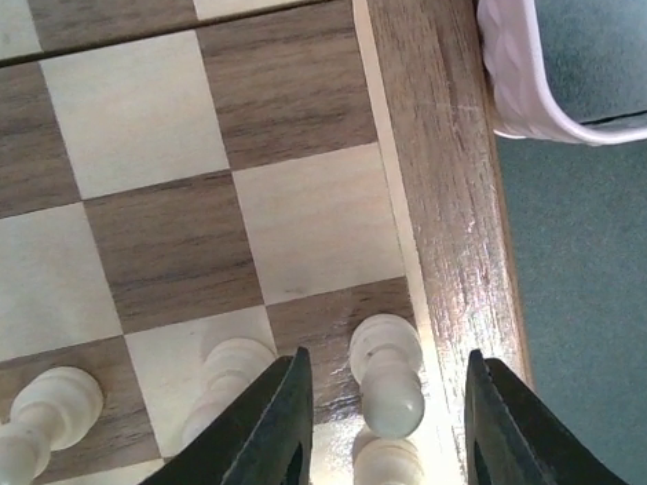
**How far should I advance the hand so its fingertips are level with the pale pawn located at (383, 346)?**
around 1.2 cm

